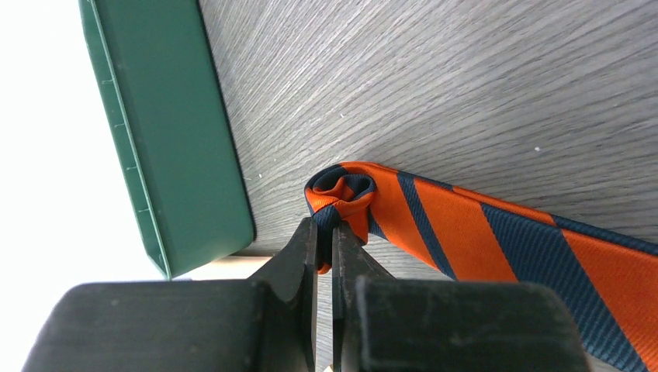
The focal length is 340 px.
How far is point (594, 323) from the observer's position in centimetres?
9.5

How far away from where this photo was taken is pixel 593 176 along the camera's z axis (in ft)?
0.304

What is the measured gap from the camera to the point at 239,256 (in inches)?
12.92

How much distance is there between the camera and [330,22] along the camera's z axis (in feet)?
0.547

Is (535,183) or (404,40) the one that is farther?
(404,40)

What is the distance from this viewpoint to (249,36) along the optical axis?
241 millimetres

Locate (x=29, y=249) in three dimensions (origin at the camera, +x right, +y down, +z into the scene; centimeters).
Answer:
(-43.0, 9.1, 47.6)

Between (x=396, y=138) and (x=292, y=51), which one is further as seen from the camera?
(x=292, y=51)

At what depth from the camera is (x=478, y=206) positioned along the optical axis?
115 mm

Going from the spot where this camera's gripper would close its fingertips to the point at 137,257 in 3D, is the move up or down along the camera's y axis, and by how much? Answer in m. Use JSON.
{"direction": "down", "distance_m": 0.098}

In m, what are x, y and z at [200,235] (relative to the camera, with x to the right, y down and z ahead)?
(-0.109, 0.041, 0.285)

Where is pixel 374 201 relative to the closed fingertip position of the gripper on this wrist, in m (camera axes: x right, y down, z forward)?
(0.024, -0.011, 0.004)

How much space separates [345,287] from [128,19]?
0.291m

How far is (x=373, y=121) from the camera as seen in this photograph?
158mm

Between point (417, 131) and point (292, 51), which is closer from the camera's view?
point (417, 131)

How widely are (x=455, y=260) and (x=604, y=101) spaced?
6.8cm

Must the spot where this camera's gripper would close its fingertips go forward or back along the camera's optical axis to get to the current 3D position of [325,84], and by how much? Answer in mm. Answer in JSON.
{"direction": "forward", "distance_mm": 33}

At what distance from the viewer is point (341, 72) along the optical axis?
169 mm

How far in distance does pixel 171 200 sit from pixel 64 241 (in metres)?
0.360

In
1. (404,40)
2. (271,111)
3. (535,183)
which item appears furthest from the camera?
(271,111)

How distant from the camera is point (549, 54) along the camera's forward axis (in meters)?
0.094

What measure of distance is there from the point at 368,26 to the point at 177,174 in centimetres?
20.2

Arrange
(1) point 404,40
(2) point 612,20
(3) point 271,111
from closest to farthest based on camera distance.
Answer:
(2) point 612,20, (1) point 404,40, (3) point 271,111

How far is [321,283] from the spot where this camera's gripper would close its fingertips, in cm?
9.2

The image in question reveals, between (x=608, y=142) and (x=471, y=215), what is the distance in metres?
0.044

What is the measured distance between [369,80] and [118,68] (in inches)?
8.25

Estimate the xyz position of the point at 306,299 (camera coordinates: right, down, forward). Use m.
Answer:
(-0.006, 0.028, 0.084)
